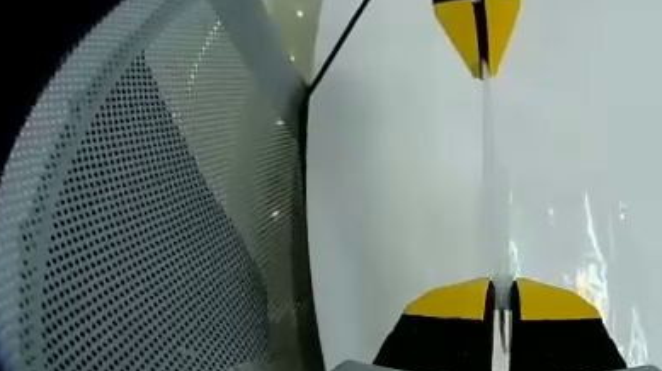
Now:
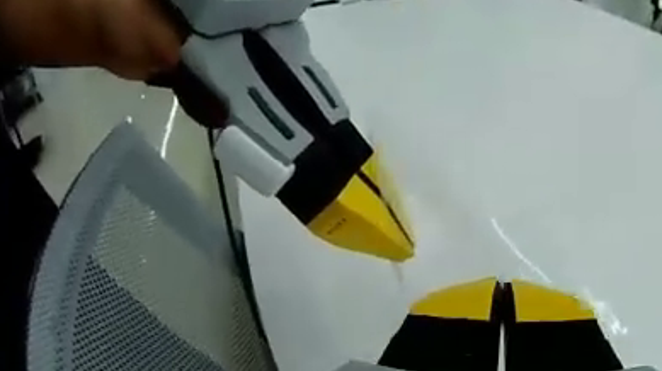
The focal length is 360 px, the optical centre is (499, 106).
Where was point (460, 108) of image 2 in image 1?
[548, 38]
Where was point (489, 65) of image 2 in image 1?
[580, 12]
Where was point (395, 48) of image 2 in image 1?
out of view
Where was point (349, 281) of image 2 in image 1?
[406, 156]
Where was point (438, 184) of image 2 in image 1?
[515, 95]
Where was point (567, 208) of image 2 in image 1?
[629, 157]
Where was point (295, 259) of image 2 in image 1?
[355, 121]
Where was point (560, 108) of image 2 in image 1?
[640, 70]
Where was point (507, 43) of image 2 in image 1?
out of view
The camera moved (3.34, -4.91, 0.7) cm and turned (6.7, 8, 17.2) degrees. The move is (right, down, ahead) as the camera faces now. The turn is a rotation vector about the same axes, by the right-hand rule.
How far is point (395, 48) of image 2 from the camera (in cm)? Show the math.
Match in image 1: out of view, so can't triangulate
Estimated depth: about 71.6 cm
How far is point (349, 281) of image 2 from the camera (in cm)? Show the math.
Match in image 1: (406, 156)
Lens distortion: too large to triangulate
Estimated depth: about 26.3 cm
